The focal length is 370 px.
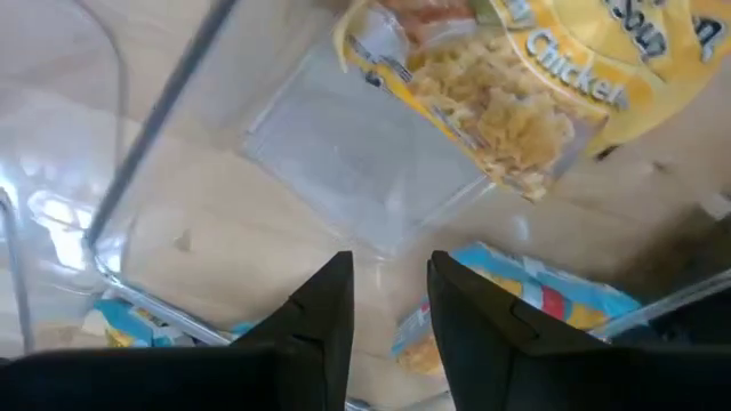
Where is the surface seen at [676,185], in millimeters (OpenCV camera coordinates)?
(175, -12, 205)

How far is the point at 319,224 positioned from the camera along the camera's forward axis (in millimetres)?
244

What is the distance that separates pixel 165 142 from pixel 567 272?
0.270 meters

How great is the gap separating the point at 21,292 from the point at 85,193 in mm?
156

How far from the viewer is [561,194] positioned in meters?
0.215

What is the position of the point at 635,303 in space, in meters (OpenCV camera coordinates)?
(0.168, 0.060, 0.227)

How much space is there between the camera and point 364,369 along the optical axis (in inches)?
13.26

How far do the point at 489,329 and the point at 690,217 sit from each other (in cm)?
22.7

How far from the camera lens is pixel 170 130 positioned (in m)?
0.214

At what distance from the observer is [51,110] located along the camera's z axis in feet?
0.700

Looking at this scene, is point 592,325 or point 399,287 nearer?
point 592,325

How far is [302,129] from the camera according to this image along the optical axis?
205 mm

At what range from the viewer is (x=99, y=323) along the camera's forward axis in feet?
1.103

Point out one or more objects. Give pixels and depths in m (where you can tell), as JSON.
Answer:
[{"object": "yellow chicken noodle packet", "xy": [520, 97]}, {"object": "wooden table", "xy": [229, 247], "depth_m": 0.264}, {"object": "clear plastic tray", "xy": [150, 148]}]

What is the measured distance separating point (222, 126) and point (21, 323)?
32.3 cm

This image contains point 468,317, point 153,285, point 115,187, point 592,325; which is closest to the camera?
point 468,317

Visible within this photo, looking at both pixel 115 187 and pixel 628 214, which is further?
pixel 115 187

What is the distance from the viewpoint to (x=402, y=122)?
197 millimetres
